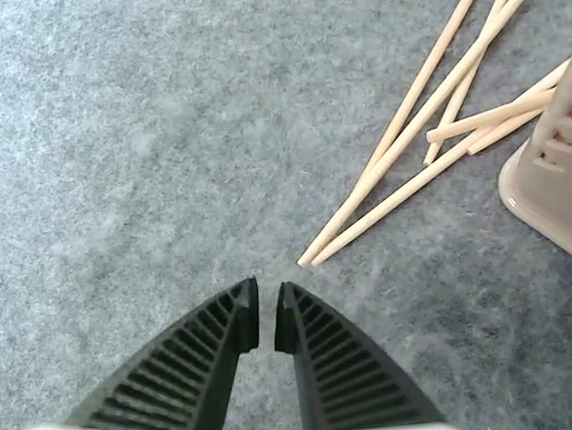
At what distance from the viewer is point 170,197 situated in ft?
0.832

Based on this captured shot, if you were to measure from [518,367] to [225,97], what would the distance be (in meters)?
0.203

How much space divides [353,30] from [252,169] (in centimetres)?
10.1

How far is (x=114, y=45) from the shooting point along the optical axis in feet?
0.994

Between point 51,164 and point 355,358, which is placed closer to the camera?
point 355,358

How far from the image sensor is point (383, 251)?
0.213m

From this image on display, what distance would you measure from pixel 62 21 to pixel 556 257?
33.9 centimetres

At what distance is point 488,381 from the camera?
18.5 cm

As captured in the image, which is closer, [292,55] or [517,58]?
[517,58]

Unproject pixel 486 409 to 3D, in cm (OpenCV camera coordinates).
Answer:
(8.2, 7.9, 18.3)

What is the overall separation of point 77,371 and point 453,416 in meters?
0.183

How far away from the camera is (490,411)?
0.597ft

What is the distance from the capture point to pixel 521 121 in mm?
213

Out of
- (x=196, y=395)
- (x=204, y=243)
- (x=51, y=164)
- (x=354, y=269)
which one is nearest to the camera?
(x=196, y=395)

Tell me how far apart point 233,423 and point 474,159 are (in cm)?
16.7

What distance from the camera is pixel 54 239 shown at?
0.265m

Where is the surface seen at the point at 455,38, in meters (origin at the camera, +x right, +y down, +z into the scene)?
(0.091, -0.095, 0.246)

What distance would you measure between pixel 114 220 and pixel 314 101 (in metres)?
0.131

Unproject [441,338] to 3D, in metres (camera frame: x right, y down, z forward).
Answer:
(0.067, 0.053, 0.195)

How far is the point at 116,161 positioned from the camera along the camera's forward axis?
0.890 feet

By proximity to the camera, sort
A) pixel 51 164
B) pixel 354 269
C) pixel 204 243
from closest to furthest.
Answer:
pixel 354 269, pixel 204 243, pixel 51 164

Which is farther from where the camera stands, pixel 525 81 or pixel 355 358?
pixel 525 81

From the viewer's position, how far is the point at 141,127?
27.5 centimetres
